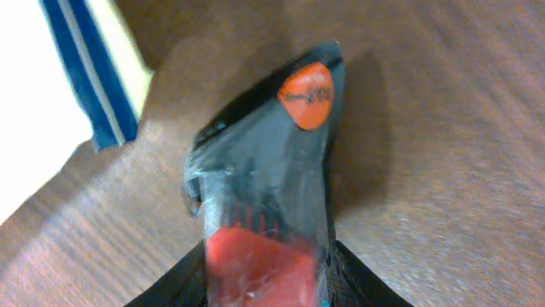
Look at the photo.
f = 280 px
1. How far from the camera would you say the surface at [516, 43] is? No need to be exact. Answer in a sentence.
The camera is 91 millimeters from the surface at [516, 43].
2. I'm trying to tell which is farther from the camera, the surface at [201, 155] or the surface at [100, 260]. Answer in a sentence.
It's the surface at [100, 260].
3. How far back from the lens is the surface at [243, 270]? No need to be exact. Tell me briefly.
About 75 millimeters.
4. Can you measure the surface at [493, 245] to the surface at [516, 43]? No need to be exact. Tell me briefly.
Approximately 71 millimeters.
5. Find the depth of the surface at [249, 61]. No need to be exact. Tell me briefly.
Depth: 104 millimeters.
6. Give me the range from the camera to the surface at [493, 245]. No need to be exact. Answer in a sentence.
I'd say 101 millimeters.
